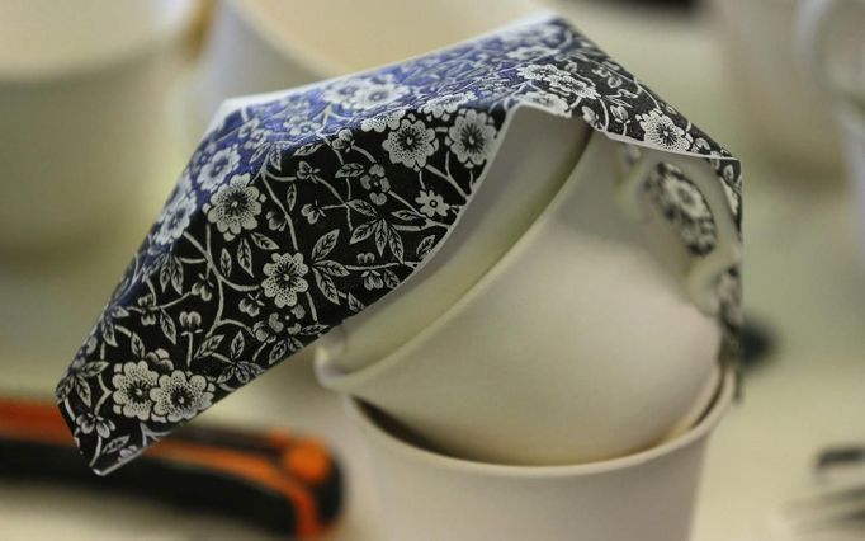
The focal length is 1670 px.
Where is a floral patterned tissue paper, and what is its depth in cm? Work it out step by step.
Position in the image: (341, 220)
Endpoints: (57, 387), (625, 73)
Apparent size = √((625 − 57)² + (387 − 73)²) = 649 px
Physical size ≈ 13.8 cm
Distance = focal length × physical size / apparent size = 1670 × 13.8 / 649 = 35.5 cm
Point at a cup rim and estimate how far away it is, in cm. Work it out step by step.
Position in the image: (549, 471)
Endpoints: (370, 437), (721, 418)
Apparent size = √((721 − 370)² + (437 − 418)²) = 352 px
Physical size ≈ 7.9 cm
Distance = focal length × physical size / apparent size = 1670 × 7.9 / 352 = 37.5 cm
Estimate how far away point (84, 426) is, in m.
0.37
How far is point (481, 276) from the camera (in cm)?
36.3
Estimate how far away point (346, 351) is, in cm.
37.9
